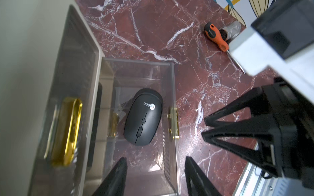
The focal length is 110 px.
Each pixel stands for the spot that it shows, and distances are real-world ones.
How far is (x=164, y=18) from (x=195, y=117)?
31.2 cm

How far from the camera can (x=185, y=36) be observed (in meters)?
0.368

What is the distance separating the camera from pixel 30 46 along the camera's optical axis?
6.3 cm

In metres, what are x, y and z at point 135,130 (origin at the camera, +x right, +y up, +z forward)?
(-0.036, -0.052, 0.189)

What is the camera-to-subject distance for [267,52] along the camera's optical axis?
0.268ft

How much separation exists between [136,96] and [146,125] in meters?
0.051

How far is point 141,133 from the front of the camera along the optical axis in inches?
7.48

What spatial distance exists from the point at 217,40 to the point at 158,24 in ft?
0.632

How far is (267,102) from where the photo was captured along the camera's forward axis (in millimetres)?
129

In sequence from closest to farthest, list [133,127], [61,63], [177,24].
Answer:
1. [61,63]
2. [133,127]
3. [177,24]

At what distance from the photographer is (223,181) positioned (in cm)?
30.4

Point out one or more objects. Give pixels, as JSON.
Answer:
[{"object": "open drawer", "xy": [137, 61]}]

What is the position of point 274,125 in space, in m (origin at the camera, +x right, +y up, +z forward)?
(0.106, -0.023, 0.103)

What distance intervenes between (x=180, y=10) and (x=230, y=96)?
0.315 meters

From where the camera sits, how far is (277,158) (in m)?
0.107

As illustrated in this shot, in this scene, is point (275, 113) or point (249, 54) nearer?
point (249, 54)

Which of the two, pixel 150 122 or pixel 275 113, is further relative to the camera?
pixel 150 122

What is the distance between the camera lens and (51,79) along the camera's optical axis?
0.251 feet
